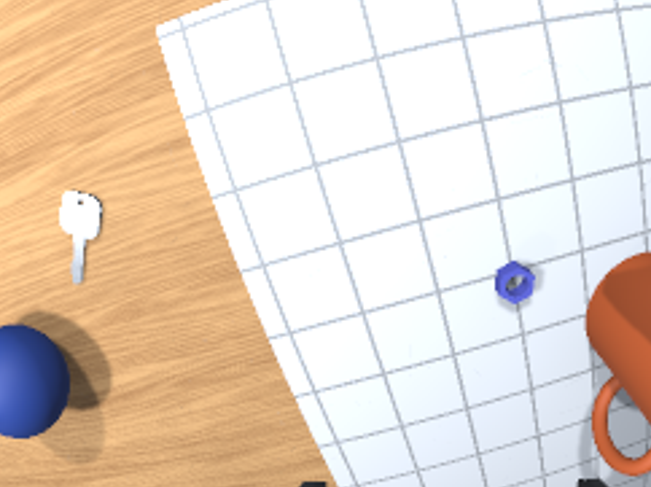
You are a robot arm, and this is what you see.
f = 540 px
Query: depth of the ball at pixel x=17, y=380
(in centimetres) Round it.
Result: The camera is 25cm from the ball at pixel x=17, y=380.
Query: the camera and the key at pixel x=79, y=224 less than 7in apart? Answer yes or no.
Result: No.
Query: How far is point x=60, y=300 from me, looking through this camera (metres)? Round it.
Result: Estimated at 0.29m.
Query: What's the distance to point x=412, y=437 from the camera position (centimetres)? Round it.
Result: Point x=412, y=437 sits about 32cm away.
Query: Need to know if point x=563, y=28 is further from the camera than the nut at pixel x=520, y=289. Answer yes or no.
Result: No.
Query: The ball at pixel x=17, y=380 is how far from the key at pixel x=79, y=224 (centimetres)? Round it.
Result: approx 9cm
